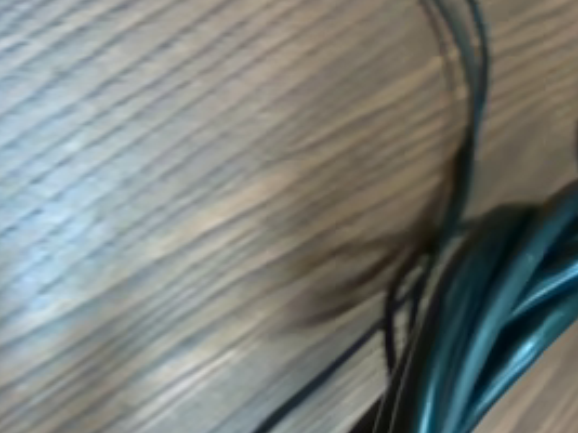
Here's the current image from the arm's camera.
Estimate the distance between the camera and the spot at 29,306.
252 mm
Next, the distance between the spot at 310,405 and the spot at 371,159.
109 mm
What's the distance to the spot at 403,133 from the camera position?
317 mm
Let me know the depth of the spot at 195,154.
279 mm
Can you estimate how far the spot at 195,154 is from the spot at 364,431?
134 mm
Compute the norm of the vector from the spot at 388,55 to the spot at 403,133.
35 mm
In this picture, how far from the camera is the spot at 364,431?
295 mm
